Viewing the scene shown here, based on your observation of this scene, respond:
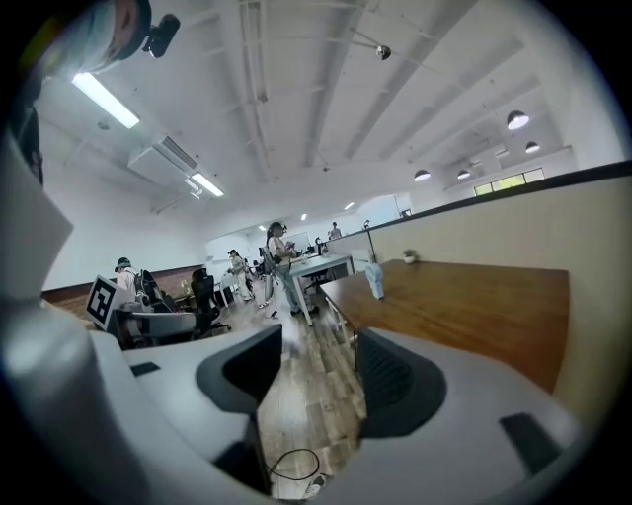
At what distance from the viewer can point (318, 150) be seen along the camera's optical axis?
3.791 metres

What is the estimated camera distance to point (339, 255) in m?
2.150

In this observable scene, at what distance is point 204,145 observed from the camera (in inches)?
84.11

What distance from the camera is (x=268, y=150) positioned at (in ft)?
9.381

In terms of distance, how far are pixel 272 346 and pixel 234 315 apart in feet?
12.756

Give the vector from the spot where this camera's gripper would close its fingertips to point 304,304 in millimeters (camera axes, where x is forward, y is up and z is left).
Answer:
(1755, -605, 171)

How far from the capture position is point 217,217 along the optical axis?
4242 millimetres

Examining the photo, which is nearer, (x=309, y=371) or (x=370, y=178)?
(x=309, y=371)

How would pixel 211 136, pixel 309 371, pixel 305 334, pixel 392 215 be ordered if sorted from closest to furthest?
1. pixel 309 371
2. pixel 305 334
3. pixel 211 136
4. pixel 392 215

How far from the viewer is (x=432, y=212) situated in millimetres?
648

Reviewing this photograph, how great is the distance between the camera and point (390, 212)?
5847 millimetres

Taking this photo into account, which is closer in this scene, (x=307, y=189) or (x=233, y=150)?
(x=233, y=150)

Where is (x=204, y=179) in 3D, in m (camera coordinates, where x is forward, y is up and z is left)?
(2.361, 1.497, 2.269)

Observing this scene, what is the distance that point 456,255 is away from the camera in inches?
21.96

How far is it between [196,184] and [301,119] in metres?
2.601

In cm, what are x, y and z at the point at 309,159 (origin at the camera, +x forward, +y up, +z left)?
(393.8, 278.3, 25.9)

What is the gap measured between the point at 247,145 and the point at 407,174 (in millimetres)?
5363

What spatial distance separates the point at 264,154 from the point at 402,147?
4.234 metres

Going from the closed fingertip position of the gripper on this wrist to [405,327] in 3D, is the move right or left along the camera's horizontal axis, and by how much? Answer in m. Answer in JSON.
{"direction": "right", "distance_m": 0.229}

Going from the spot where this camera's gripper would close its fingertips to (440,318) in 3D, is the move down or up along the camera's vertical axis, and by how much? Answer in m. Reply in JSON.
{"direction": "down", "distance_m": 0.112}

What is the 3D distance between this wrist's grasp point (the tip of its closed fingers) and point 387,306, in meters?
0.449

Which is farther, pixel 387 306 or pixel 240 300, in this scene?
pixel 240 300

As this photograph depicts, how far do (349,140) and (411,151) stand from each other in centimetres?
233.9

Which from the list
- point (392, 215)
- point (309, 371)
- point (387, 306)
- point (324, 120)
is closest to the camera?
point (387, 306)

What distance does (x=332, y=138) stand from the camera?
3.406 m

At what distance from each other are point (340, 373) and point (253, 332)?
4.300 ft

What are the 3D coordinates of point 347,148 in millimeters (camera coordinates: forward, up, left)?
(3970, 3245, -883)
